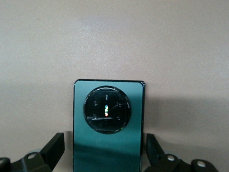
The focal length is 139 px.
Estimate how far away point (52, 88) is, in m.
0.155
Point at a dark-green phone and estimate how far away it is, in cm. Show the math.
Position in the image: (107, 143)
Opposite edges: (73, 125), (143, 126)
Apparent size = sqrt((143 - 73)**2 + (126 - 125)**2) = 70 px
Real size ~ 7.1 cm
Distance from the camera = focal length * real size / apparent size = 139 * 7.1 / 70 = 14.1 cm
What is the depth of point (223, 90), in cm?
13.4
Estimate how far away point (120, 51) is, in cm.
14.5
